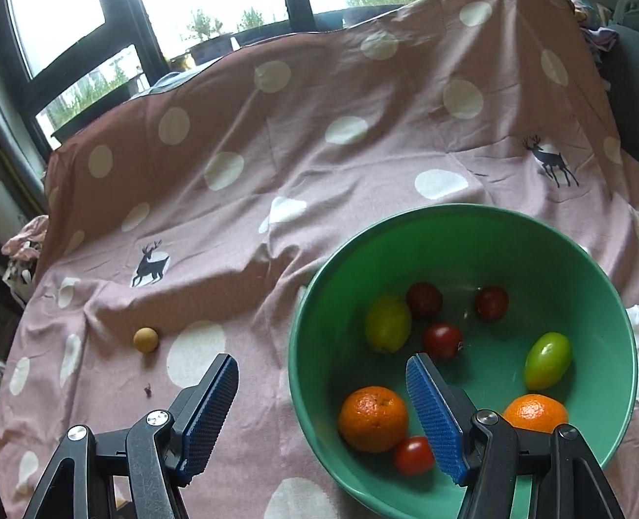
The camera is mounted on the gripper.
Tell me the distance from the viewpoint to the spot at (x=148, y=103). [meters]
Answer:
0.44
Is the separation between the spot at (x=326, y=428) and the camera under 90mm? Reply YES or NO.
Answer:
NO.
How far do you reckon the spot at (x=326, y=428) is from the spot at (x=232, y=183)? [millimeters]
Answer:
374
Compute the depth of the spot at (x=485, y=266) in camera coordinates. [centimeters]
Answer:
21
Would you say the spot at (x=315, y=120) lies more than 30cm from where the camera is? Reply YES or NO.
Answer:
YES.
